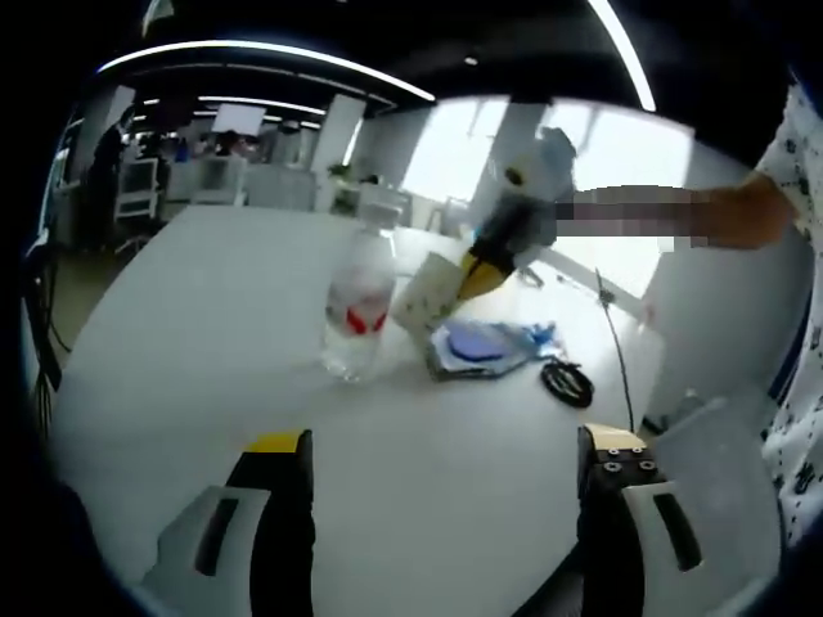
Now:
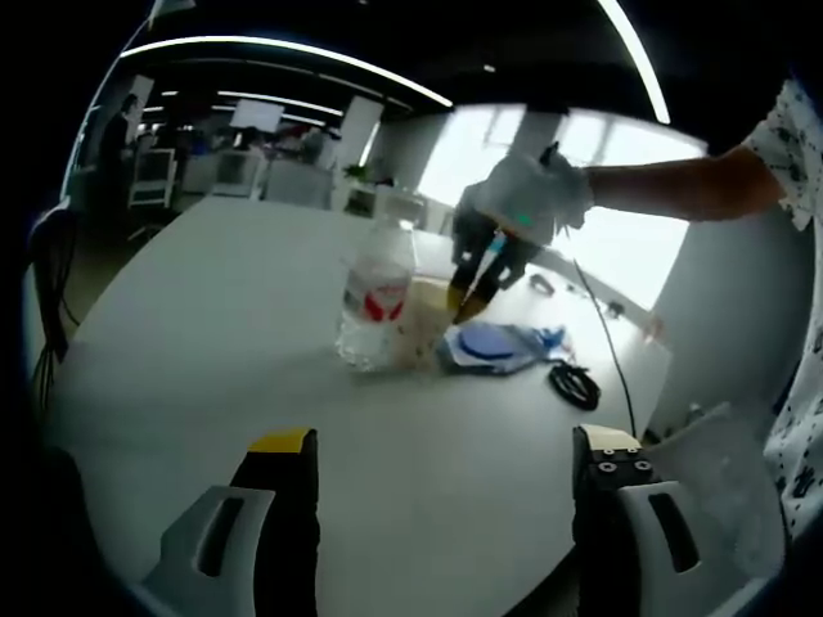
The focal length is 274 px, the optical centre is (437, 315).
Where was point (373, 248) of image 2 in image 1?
[354, 258]
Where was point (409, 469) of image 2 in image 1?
[402, 484]
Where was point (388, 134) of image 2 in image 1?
[372, 131]
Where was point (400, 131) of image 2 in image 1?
[383, 127]
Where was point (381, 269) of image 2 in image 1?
[362, 279]
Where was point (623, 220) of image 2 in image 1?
hidden
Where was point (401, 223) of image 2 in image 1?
[381, 231]
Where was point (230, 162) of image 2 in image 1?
[213, 168]
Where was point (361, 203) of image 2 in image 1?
[347, 202]
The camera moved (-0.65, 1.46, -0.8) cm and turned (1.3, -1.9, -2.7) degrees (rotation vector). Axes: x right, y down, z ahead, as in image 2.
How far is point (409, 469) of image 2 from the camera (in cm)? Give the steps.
Match in image 1: (402, 484)
Lens distortion: too large to triangulate
Estimated depth ≈ 19.3 cm
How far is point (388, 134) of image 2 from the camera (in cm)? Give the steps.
Match in image 1: (372, 131)
Lens distortion: too large to triangulate
Estimated depth ≈ 510.4 cm
